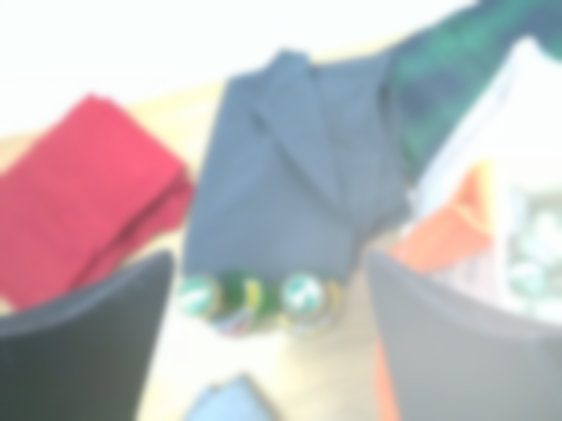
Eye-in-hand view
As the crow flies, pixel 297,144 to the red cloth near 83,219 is 28.3 cm.
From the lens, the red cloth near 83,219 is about 42.9 cm away.
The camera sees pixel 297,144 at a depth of 40.5 cm.
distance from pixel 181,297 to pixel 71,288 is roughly 26.5 cm
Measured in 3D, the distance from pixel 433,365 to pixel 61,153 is 52.7 cm.
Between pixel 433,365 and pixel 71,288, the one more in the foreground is pixel 433,365.
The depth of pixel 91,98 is 49.1 cm.
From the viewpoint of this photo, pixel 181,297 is 22.3 cm away.
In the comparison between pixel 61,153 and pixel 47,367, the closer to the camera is pixel 47,367.
